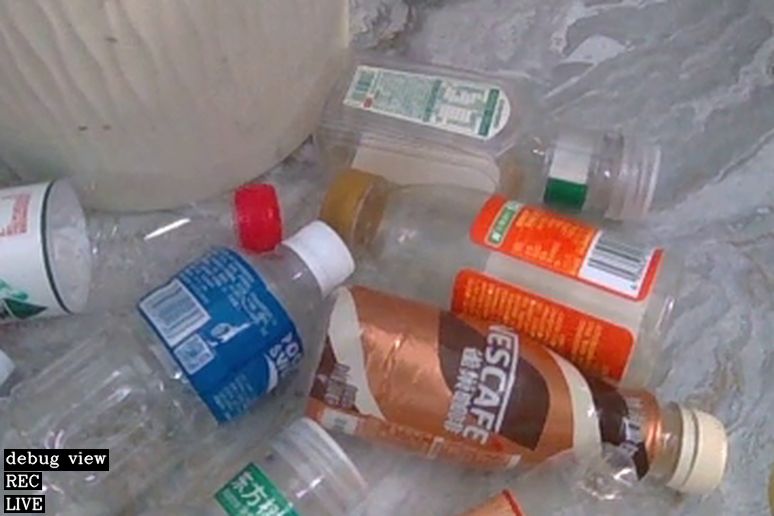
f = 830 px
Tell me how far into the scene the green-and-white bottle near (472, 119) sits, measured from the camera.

around 38.6 centimeters

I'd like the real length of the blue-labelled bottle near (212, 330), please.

around 15.9 centimeters

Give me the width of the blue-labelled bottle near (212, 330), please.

around 5.9 centimeters

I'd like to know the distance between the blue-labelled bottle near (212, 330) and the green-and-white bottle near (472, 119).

around 15.2 centimeters

